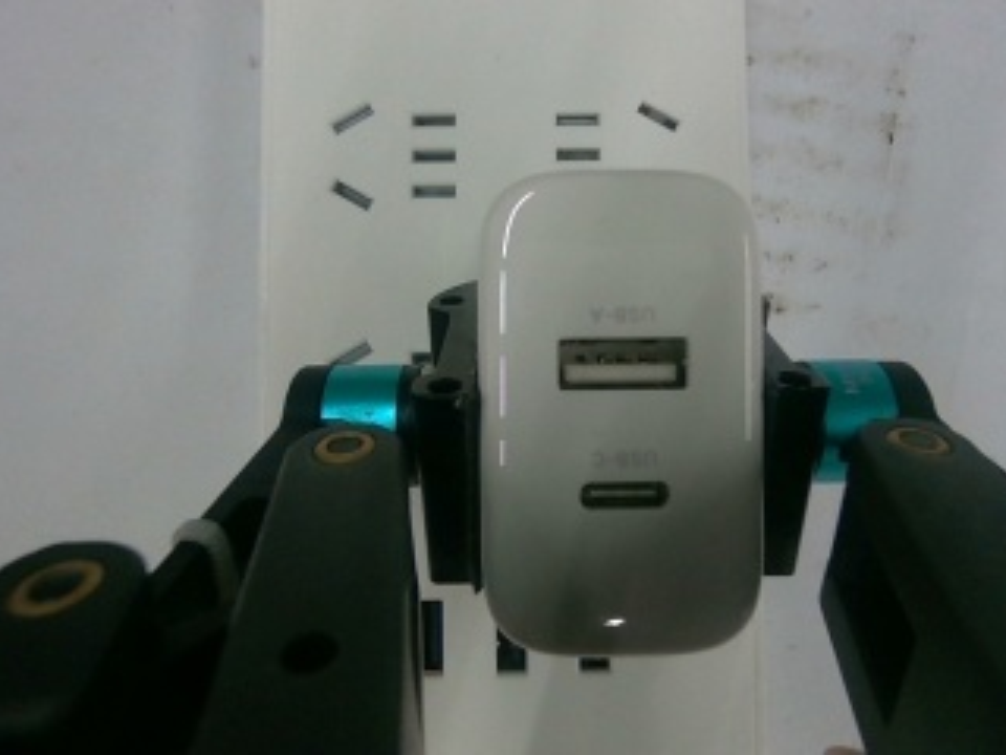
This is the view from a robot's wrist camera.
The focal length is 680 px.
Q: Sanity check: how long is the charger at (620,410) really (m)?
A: approximately 0.063 meters
